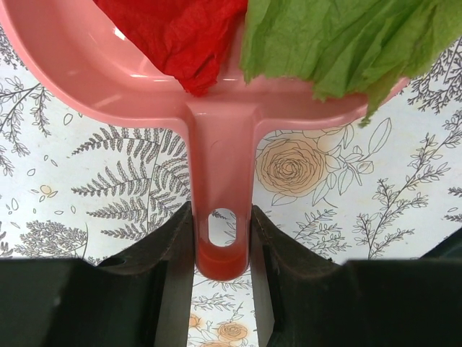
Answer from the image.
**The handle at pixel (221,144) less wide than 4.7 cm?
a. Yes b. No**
a.

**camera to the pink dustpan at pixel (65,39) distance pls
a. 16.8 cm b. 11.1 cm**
b.

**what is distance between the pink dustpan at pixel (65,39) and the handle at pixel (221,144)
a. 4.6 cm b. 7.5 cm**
b.

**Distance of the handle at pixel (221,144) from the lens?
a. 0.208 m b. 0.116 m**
b.

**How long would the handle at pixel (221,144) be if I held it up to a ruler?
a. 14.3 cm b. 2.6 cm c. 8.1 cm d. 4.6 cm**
c.

